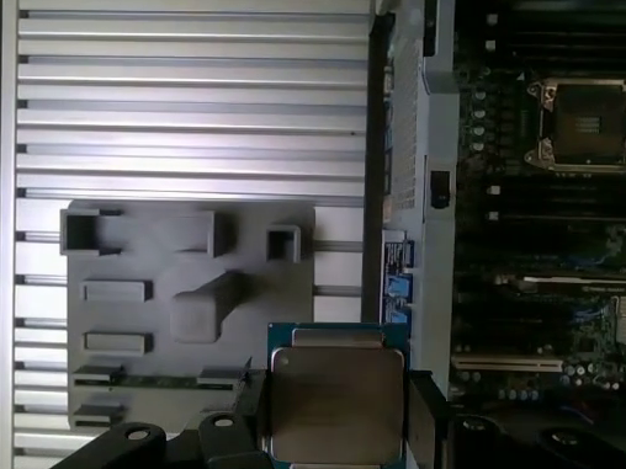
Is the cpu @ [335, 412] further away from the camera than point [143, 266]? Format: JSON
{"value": false}
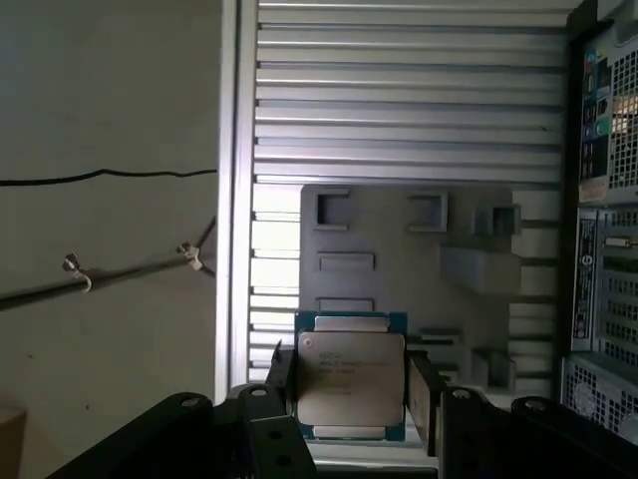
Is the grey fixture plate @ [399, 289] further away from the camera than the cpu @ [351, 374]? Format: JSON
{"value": true}
